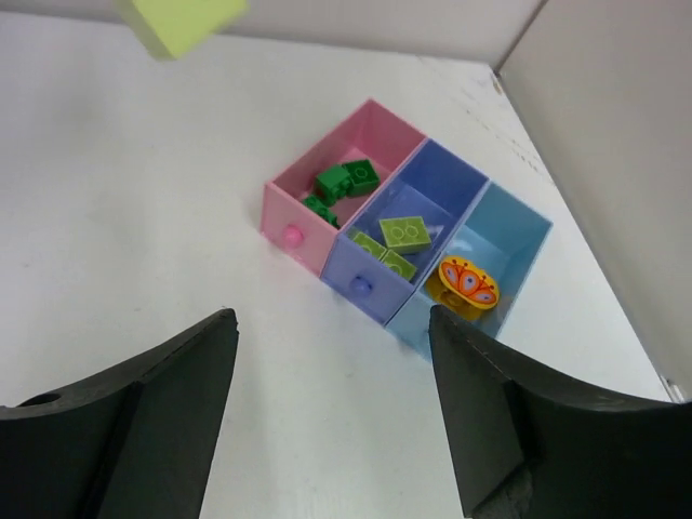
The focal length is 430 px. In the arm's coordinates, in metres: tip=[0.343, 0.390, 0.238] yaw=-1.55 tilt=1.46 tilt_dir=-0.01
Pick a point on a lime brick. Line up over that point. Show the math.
Lime brick: at (407, 237)
Spot straight below the gripper: (263, 437)
Offset right in the image ≈ 0.116 m
Offset up in the image ≈ 0.186 m
Image right, in the arm's axes = (cos(yaw), sin(yaw)) = (cos(-1.55), sin(-1.55)) = (0.021, -1.000)
Image up, in the arm's axes = (-sin(yaw), cos(yaw)) = (1.000, 0.021)
Move = offset right · image right + offset up · image up = 0.116 · (0.021, -1.000) + 0.186 · (1.000, 0.021) = (0.188, -0.112) m
Goal = tip + move = (0.343, 0.390) + (0.188, -0.112) = (0.531, 0.278) m
Length of the move = √(0.188² + (-0.112)²) = 0.219 m
Lined up already (within 0.02 m)? 0.219 ≥ 0.02, so no
